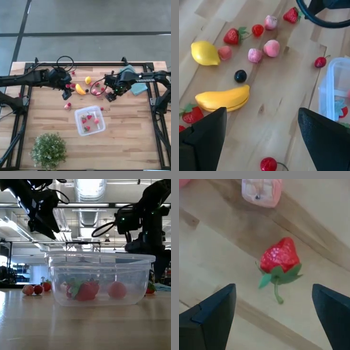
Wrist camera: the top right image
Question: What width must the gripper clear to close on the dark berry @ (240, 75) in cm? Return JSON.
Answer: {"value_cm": 2}

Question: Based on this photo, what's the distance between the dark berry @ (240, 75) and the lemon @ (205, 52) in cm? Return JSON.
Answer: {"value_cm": 7}

